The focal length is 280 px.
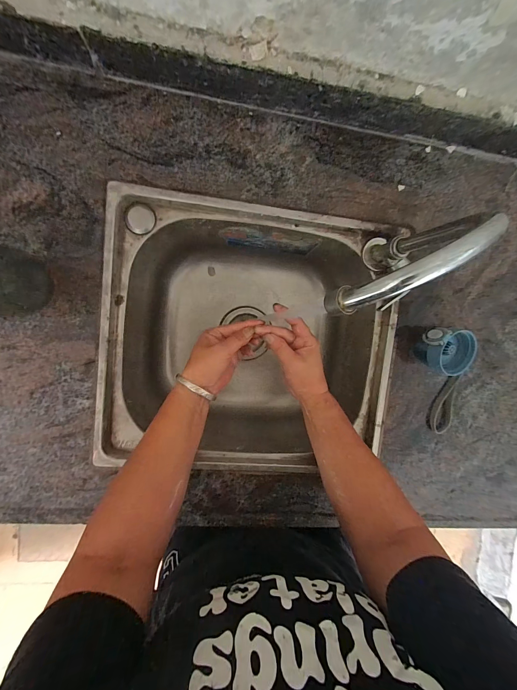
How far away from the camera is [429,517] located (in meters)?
0.465

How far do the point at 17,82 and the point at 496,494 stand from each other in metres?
0.901

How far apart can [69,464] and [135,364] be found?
0.177 meters

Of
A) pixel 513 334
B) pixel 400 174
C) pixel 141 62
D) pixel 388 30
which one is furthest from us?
pixel 513 334

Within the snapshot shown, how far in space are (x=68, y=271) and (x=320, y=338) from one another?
44.1cm

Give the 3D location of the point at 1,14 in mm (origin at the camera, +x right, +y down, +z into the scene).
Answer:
(-257, -330, 279)

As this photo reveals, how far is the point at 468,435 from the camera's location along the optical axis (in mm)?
457

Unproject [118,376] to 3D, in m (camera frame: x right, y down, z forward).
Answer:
(-0.196, 0.044, 0.391)

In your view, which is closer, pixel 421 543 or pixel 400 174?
pixel 421 543

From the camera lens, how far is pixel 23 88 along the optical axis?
1.081ft

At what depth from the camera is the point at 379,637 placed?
21.1 centimetres

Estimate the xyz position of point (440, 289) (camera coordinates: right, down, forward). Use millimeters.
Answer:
(275, -84, 422)

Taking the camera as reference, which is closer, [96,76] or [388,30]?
[388,30]

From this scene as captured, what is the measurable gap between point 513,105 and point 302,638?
61.0cm

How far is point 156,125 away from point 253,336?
0.296m

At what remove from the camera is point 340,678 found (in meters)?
0.193

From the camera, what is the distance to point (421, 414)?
17.50 inches

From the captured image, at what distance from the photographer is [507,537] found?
55.79 inches

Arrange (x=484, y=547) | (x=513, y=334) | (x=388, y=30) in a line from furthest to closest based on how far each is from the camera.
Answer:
1. (x=484, y=547)
2. (x=513, y=334)
3. (x=388, y=30)

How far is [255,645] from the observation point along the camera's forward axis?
0.710 feet

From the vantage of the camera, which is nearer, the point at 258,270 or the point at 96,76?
the point at 96,76

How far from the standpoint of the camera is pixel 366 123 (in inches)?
14.59

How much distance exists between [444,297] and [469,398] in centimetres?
17.2
